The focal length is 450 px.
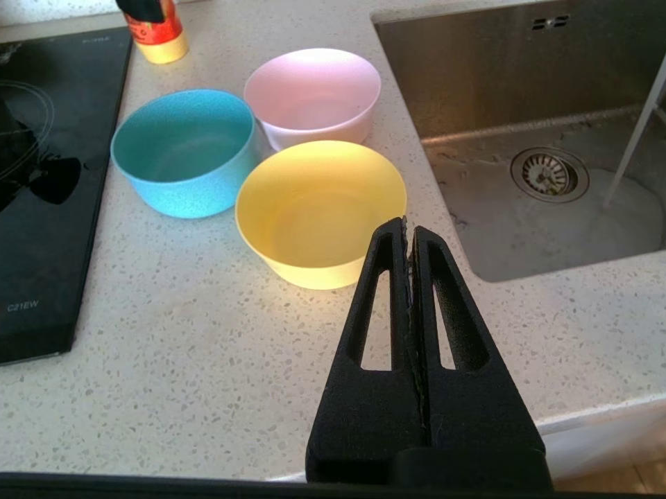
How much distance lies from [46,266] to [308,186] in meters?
0.214

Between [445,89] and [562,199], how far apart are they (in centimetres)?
23.5

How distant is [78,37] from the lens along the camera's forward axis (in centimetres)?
58.4

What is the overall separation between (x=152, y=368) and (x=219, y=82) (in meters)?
0.309

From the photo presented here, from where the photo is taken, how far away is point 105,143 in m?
0.445

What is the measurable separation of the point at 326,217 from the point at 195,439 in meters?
0.181

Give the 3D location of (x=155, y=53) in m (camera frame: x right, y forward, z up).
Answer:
(-0.191, 0.504, 0.214)

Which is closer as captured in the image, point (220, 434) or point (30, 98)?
point (220, 434)

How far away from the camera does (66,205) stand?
402mm

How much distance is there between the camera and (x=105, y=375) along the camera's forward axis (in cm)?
31.0

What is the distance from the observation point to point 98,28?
23.43 inches

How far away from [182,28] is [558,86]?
1.789 ft

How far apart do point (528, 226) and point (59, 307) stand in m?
0.540

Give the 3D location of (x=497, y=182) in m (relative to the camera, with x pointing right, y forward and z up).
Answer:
(0.245, 0.647, 0.098)

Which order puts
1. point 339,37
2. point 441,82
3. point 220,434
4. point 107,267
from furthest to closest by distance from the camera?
point 441,82
point 339,37
point 107,267
point 220,434

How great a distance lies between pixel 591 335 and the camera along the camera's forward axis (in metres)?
0.289

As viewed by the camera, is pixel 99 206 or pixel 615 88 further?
pixel 615 88

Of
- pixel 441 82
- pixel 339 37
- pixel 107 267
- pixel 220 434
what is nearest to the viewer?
pixel 220 434

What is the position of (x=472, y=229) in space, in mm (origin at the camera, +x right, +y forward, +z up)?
(193, 605, 27)

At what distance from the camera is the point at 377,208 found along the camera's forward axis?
34.6cm

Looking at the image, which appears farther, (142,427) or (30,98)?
(30,98)

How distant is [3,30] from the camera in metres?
0.603

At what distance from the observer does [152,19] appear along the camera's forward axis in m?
0.483
